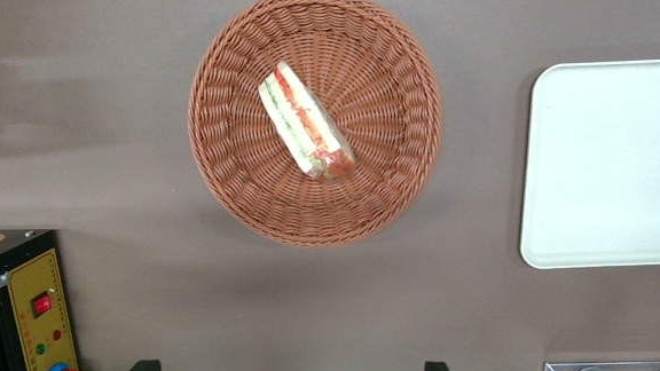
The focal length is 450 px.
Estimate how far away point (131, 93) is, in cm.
56.0
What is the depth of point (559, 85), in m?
0.55
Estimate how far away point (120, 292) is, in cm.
63.5
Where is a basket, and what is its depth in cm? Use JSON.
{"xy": [358, 58], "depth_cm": 53.0}
